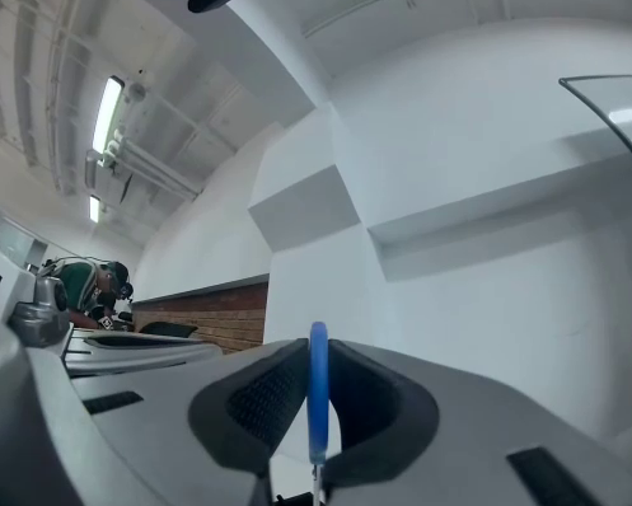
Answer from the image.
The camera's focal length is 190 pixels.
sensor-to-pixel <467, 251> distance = 52.6 cm.
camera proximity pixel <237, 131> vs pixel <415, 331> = Pixel <415, 331>.
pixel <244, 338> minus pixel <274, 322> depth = 33.7 cm.
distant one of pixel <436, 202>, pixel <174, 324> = Pixel <174, 324>.
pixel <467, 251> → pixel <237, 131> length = 232.5 cm.
